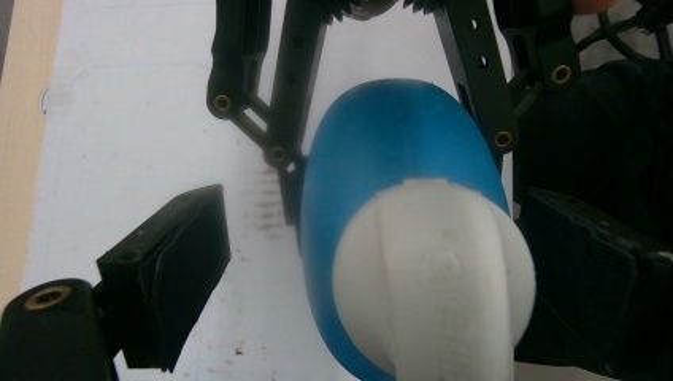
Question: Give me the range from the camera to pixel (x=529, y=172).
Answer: Roughly 461 millimeters.

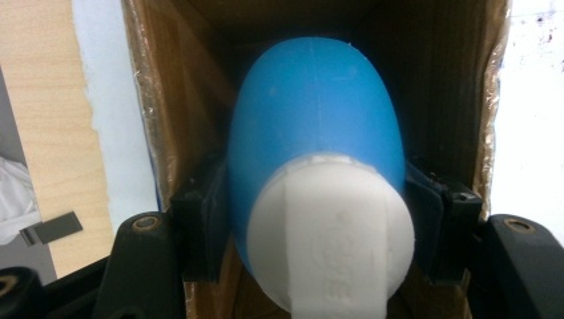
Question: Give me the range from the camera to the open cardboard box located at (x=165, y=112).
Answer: Roughly 87 millimeters.

